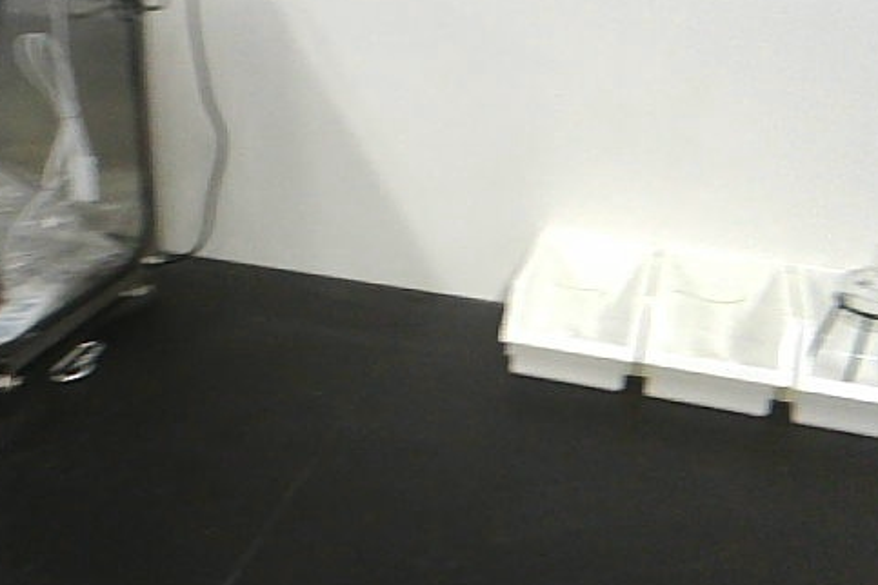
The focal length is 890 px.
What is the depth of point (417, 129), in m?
1.249
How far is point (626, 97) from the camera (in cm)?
114.7
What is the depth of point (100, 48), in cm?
134.4
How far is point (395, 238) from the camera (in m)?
1.326
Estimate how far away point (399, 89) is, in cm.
123.7
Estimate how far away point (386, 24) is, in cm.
121.0
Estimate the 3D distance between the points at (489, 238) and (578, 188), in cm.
14.4
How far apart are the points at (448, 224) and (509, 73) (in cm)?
22.8
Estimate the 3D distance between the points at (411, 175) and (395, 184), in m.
0.030
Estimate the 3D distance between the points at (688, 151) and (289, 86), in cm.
55.9
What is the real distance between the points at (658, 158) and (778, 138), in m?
0.141
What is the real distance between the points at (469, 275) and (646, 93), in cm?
34.4
